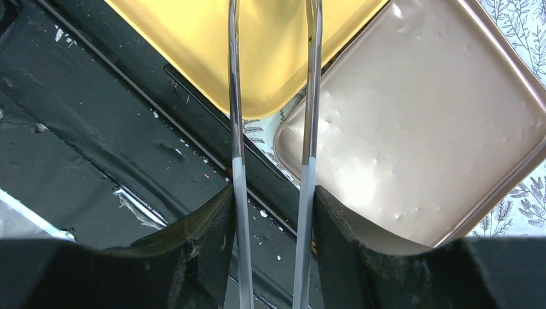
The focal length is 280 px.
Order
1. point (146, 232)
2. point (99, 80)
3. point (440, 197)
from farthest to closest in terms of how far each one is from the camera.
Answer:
point (440, 197) → point (146, 232) → point (99, 80)

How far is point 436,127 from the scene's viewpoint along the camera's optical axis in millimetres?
226

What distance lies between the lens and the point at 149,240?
78mm

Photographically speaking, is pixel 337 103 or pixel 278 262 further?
pixel 278 262

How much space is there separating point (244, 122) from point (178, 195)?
78 mm

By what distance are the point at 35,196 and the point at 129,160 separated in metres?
0.074

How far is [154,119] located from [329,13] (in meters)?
0.149

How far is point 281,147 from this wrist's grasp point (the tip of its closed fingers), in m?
0.074

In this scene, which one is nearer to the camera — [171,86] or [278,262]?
[171,86]

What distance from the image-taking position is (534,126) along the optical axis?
23.5 cm

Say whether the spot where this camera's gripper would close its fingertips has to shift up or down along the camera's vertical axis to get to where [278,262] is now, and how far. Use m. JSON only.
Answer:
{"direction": "down", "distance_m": 0.073}

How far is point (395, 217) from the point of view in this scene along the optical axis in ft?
0.794

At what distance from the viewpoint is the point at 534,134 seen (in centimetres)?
23.7

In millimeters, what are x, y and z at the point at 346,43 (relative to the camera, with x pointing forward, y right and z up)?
(203, 52, 84)

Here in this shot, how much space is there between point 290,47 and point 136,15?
0.107 m

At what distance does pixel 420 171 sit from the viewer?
0.233 m

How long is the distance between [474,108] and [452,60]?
44 mm

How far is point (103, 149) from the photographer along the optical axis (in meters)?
0.206

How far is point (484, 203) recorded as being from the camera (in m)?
0.246

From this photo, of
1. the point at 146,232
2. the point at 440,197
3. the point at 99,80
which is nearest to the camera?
the point at 99,80

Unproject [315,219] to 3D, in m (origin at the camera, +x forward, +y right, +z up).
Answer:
(0.129, 0.018, -0.029)

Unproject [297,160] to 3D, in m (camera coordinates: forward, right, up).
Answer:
(0.222, 0.018, -0.002)

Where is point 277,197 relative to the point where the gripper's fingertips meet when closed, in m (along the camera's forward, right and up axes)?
(0.081, 0.003, -0.015)

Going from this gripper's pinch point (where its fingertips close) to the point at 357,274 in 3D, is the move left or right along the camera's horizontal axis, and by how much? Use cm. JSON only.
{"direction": "right", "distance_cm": 2.0}

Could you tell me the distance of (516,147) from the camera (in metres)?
0.237

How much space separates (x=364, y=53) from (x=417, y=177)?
113mm

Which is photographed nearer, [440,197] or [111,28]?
[111,28]
